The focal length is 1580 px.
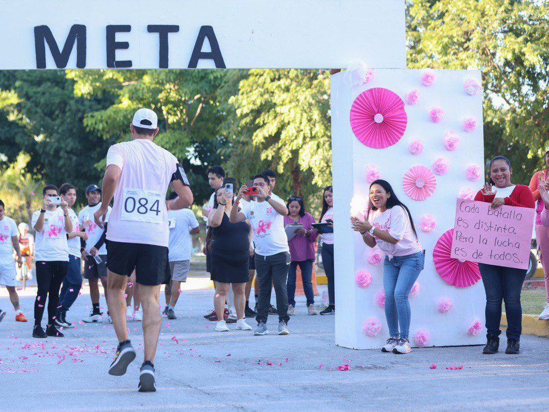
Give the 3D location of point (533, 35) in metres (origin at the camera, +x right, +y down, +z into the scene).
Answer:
(6.65, -4.39, 40.74)

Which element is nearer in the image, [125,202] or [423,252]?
[125,202]

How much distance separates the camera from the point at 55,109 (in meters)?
67.3

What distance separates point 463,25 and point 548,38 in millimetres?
3221

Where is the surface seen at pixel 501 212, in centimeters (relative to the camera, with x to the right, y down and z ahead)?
(225, 7, 1574)

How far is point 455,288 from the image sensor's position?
1678 cm

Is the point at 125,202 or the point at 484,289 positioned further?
the point at 484,289

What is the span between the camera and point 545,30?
1566 inches

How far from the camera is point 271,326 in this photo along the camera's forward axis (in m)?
21.4

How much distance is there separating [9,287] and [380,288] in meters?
9.56

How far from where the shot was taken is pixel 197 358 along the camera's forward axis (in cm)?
1536

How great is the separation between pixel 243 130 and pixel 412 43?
6.77 m

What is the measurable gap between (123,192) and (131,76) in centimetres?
5089

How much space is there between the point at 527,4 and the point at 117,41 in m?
25.9

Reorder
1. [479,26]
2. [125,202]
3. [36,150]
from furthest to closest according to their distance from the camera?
[36,150] → [479,26] → [125,202]

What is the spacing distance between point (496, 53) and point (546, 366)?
28.4m

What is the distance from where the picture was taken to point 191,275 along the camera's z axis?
56355 millimetres

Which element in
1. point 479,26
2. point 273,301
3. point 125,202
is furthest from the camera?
point 479,26

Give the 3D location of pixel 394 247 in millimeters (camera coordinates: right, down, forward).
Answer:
(1178, 404, 15548)

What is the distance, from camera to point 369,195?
15.9 metres

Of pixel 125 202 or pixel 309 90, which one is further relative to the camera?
pixel 309 90

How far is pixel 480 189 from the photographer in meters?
16.7

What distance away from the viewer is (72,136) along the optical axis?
219ft
